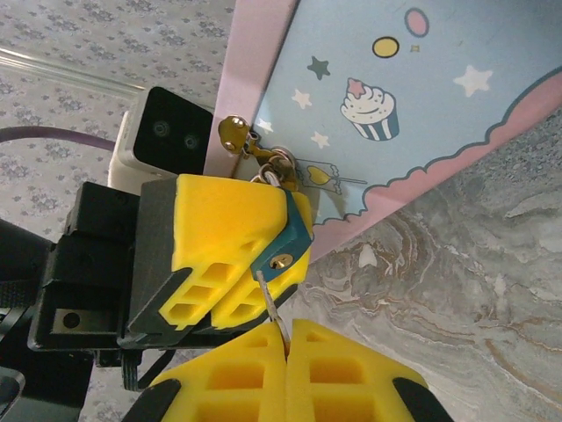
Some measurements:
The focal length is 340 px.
<question>Give the 3D distance separating the pale blue cartoon tin at x=395, y=105 and the small dark blue padlock at x=290, y=239.
A. 4.8cm B. 10.1cm</question>
<answer>A. 4.8cm</answer>
<question>Give the 3D distance separating pixel x=342, y=388 and pixel x=275, y=341.
A. 2.3cm B. 4.9cm</question>
<answer>A. 2.3cm</answer>
<question>Give the 3D distance separating pixel x=3, y=296 and pixel x=280, y=62.
A. 38.1cm B. 17.9cm</question>
<answer>B. 17.9cm</answer>
<question>Give the 3D distance separating pixel x=270, y=238 and pixel x=443, y=200.
A. 13.5cm B. 22.2cm</question>
<answer>A. 13.5cm</answer>
<question>Depth reading at the small dark blue padlock at x=290, y=239?
A. 18.1cm B. 10.5cm C. 31.2cm</question>
<answer>B. 10.5cm</answer>
<question>Compute the depth of the pale blue cartoon tin at x=395, y=105 in camera coordinates.
A. 8.5cm B. 17.4cm</question>
<answer>A. 8.5cm</answer>
<question>Give me the range from the camera to pixel x=443, y=200.
A. 20.0cm B. 56.1cm C. 28.2cm D. 39.8cm</question>
<answer>A. 20.0cm</answer>
<question>What's nearer the camera in this picture, pixel x=484, y=176 or pixel x=342, y=388?
A. pixel x=484, y=176 B. pixel x=342, y=388</question>
<answer>B. pixel x=342, y=388</answer>
